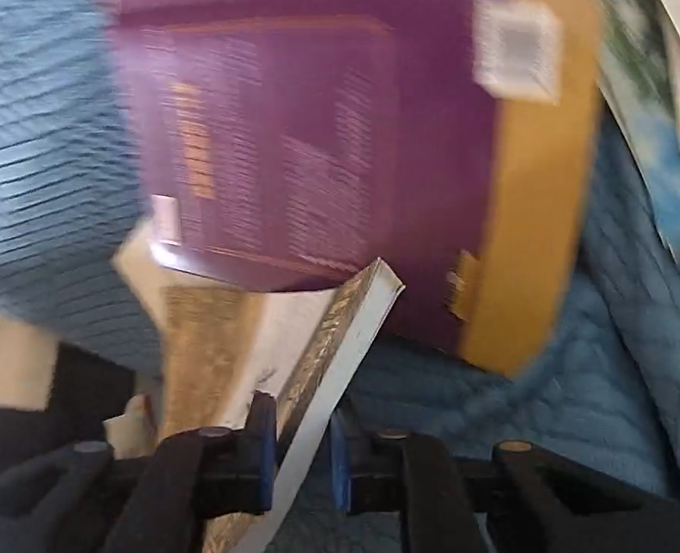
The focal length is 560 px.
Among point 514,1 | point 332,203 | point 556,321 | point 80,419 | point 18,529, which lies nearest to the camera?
point 18,529

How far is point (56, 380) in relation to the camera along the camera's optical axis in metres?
0.431

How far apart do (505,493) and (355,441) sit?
3.1 cm

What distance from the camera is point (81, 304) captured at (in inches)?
16.03

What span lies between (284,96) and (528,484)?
193 mm

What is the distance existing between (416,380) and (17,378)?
0.353 metres

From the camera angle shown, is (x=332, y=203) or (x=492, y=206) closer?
(x=492, y=206)

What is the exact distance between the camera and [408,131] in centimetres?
21.9

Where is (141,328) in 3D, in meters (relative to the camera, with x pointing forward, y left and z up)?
(0.426, 0.157, -0.041)

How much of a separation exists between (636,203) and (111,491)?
0.663 ft

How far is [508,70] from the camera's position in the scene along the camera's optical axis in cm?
19.5

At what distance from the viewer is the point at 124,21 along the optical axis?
23.1cm

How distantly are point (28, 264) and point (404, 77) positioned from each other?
316 mm

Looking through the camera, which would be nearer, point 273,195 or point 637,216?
point 637,216

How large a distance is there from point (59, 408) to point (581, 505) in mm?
441

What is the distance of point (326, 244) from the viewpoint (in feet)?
0.831

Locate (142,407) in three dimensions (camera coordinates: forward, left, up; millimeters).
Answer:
(454, 168, -113)

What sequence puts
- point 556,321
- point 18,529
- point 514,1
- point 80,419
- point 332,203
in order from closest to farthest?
point 18,529, point 514,1, point 556,321, point 332,203, point 80,419

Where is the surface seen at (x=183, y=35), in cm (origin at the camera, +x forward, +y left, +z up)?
(22.8, 6.8, 10.8)

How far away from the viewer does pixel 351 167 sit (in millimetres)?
234

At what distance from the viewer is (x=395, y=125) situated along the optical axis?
220 millimetres

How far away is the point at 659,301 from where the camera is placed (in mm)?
180
